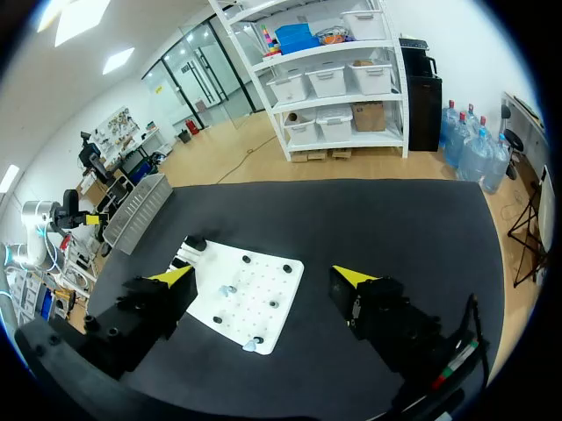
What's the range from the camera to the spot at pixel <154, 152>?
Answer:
357 cm
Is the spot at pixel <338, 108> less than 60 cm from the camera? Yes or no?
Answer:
no
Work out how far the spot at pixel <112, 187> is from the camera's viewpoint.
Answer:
179 cm
